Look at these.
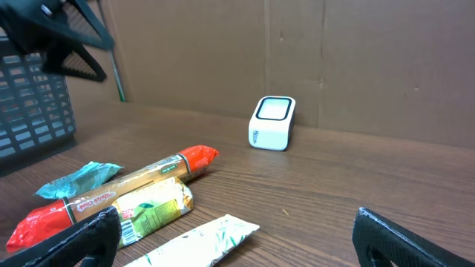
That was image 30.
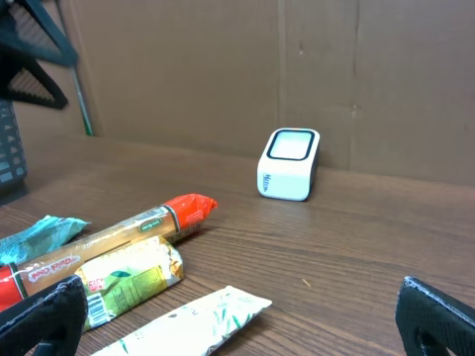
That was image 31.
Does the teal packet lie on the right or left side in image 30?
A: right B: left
B
